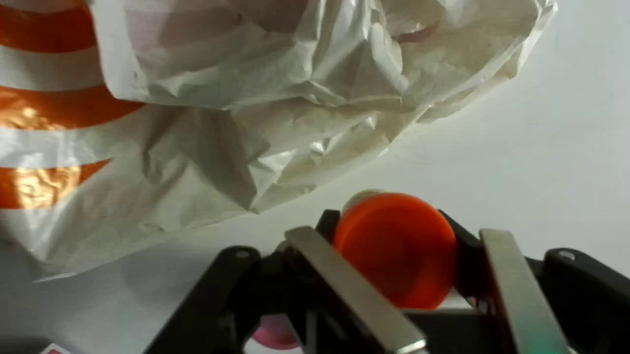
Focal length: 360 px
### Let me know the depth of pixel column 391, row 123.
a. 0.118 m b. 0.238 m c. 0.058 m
b. 0.238 m

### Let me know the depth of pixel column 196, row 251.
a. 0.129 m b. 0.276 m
b. 0.276 m

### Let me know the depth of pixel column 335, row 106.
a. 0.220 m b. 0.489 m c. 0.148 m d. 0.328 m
a. 0.220 m

